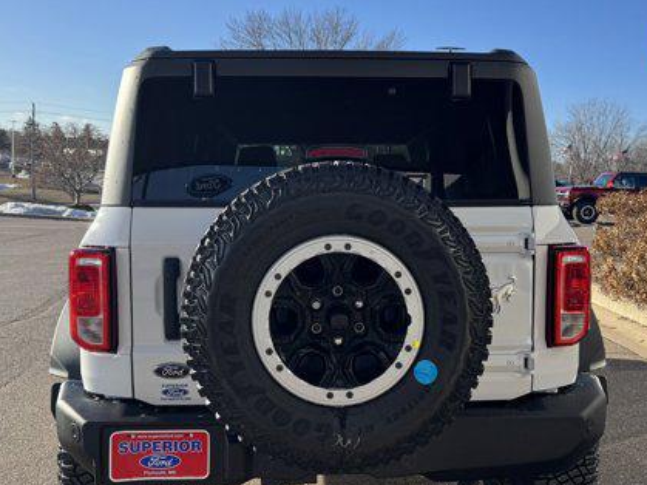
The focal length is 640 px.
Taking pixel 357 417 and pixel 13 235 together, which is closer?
pixel 357 417

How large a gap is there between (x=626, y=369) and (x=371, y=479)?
3158mm

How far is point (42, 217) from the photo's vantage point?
23989 mm

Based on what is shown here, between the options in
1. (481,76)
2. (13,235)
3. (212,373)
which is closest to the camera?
(212,373)

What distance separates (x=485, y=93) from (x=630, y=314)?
5.77 meters

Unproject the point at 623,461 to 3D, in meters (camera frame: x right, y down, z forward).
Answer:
(1.72, 1.26, 3.60)

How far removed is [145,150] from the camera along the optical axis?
240 centimetres

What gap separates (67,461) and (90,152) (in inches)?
1302

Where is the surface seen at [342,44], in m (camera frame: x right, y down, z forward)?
(0.77, -8.18, 26.20)

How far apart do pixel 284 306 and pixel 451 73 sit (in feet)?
3.49

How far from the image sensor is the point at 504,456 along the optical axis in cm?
212

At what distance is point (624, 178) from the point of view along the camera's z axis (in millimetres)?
23262

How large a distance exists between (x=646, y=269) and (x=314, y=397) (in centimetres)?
653

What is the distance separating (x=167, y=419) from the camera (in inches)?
82.2

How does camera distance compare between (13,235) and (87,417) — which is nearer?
(87,417)

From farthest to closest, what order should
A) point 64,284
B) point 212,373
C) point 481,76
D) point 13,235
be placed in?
1. point 13,235
2. point 64,284
3. point 481,76
4. point 212,373

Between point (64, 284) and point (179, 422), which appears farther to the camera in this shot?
point (64, 284)

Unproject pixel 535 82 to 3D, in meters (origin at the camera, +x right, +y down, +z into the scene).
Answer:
(0.80, -0.60, 2.37)

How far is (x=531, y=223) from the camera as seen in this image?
2.21 meters

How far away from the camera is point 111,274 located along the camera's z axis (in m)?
2.16

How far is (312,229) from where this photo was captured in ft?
6.14

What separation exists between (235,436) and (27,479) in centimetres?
196

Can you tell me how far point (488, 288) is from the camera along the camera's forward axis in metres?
1.96
